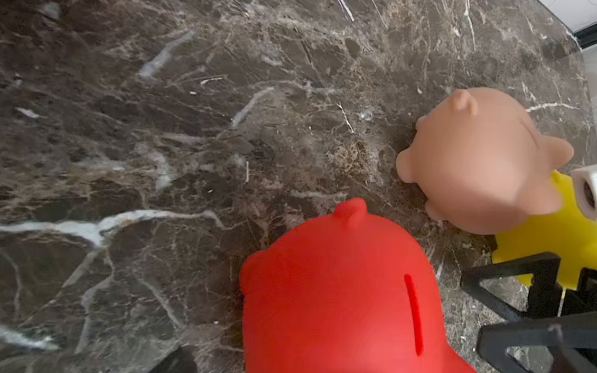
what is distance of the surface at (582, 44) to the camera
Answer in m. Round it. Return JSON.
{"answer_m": 0.66}

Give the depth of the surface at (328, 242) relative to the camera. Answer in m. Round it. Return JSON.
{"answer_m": 0.17}

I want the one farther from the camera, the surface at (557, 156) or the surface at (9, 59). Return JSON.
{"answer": "surface at (557, 156)"}

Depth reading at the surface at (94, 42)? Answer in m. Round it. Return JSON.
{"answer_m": 0.20}

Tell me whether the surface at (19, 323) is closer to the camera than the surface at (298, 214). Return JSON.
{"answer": true}

